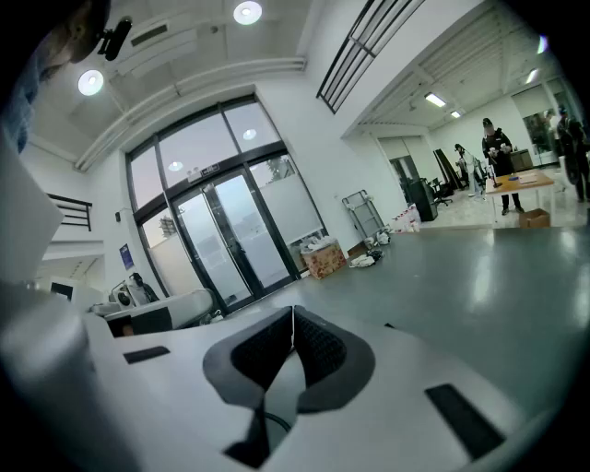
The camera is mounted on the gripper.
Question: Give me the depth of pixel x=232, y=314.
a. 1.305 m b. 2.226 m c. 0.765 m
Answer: b

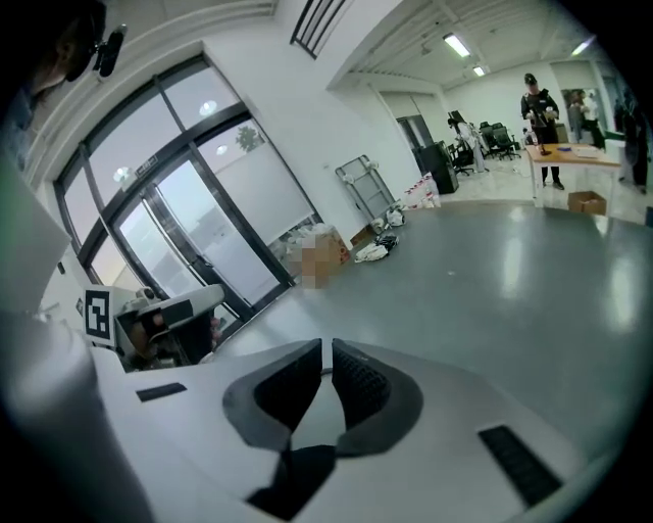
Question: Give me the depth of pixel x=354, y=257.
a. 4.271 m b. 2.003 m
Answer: b

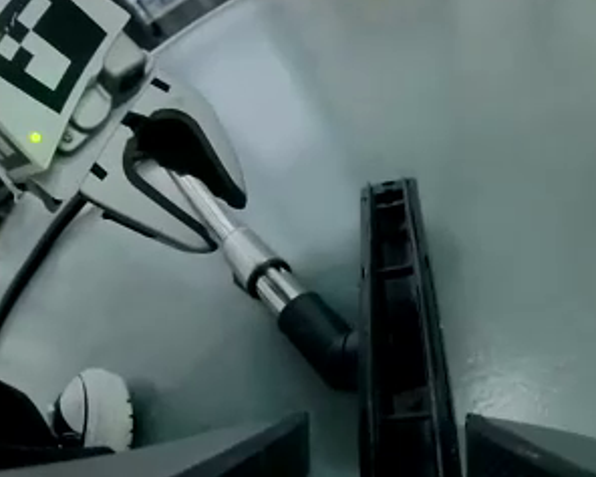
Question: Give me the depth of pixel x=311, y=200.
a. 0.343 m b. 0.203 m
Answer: a

